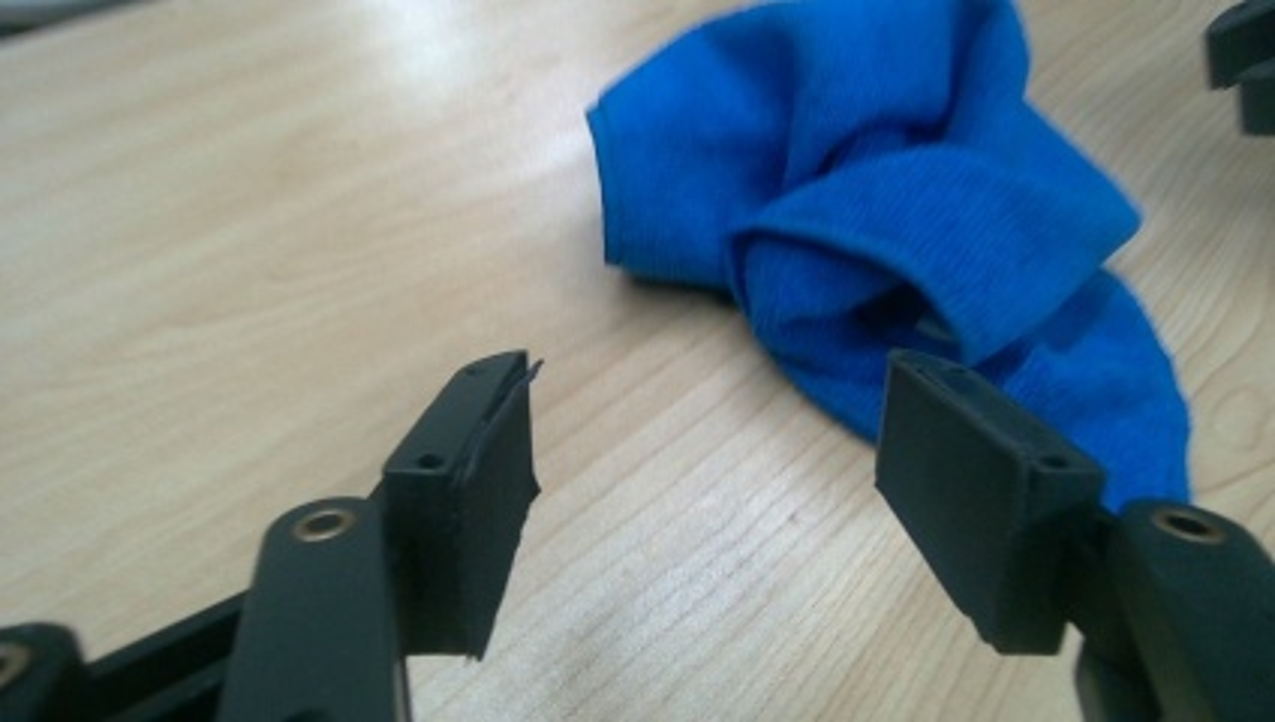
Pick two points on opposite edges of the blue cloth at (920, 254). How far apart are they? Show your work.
True size ≈ 13.8 cm
Opposite edges: (605, 254), (1108, 254)
Size in the image = 1108 - 605 = 503 px
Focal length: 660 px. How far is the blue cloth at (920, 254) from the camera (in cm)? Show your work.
Distance from the camera = focal length × true size / size in the image = 660 × 13.8 / 503 = 18.1 cm
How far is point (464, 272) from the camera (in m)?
0.214
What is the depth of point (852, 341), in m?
0.180
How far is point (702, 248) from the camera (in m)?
0.189
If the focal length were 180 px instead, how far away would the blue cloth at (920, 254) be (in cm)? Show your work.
Distance from the camera = focal length × true size / size in the image = 180 × 13.8 / 503 = 4.9 cm
